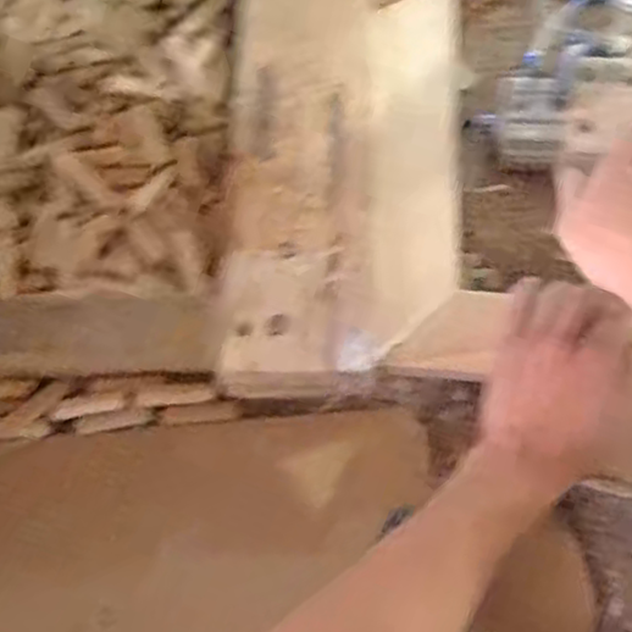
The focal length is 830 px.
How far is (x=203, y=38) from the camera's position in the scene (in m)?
0.620

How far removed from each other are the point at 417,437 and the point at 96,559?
0.218 metres

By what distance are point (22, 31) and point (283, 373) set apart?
0.328 m

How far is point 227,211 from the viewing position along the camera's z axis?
58.0 centimetres

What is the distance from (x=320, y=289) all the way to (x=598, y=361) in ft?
0.598

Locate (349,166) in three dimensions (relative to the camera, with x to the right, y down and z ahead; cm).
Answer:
(2.5, -10.6, 57.7)

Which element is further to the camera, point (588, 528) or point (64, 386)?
point (64, 386)

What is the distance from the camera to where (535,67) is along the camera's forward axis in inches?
21.36

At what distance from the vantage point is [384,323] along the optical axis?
1.779 feet

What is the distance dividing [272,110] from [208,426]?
0.724 ft

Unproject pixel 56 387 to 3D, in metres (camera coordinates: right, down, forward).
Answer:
(-0.167, 0.043, 0.598)

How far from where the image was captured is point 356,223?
1.877 ft

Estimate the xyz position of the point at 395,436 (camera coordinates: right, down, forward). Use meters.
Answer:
(0.056, 0.078, 0.565)

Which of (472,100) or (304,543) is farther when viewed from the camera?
(472,100)

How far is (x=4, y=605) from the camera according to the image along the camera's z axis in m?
0.578

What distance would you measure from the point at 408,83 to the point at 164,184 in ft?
0.617

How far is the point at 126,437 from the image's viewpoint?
23.56 inches

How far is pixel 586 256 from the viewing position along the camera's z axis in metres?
0.420

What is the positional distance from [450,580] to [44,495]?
0.304 m

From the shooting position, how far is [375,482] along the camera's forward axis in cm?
56.2
